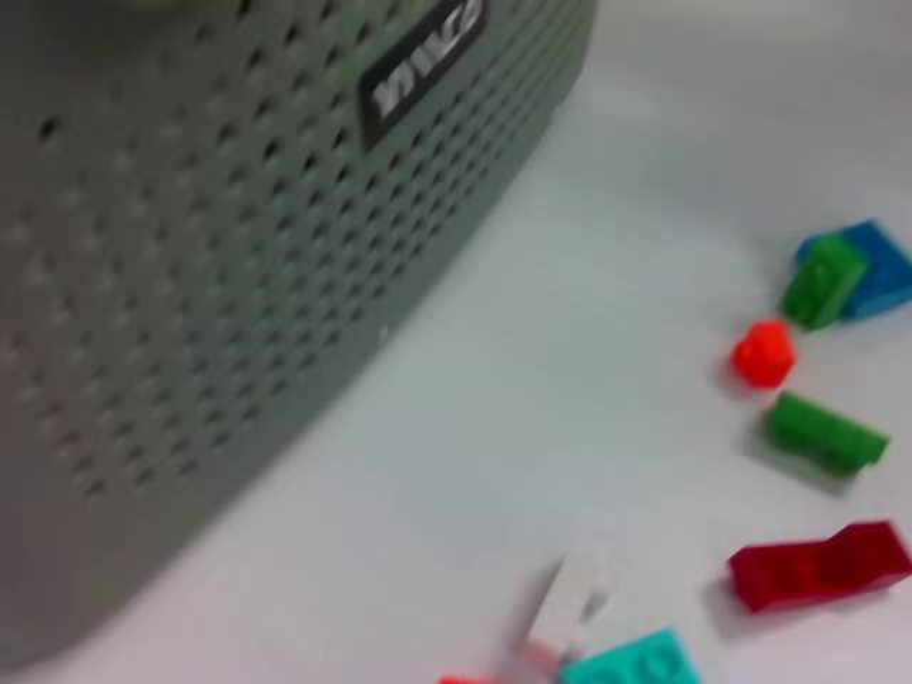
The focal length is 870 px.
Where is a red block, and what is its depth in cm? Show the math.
Pixel: (865, 559)
Opposite edges: (815, 542), (828, 601)
Size in pixels = √((828 - 815)² + (601 - 542)²) = 60 px
True size ≈ 1.6 cm
Distance = focal length × true size / size in pixels = 870 × 1.6 / 60 = 23.2 cm
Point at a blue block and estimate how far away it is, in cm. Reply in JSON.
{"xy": [885, 288], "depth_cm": 29.2}
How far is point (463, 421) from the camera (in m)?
0.265
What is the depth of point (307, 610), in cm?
22.7
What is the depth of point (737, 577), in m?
0.229
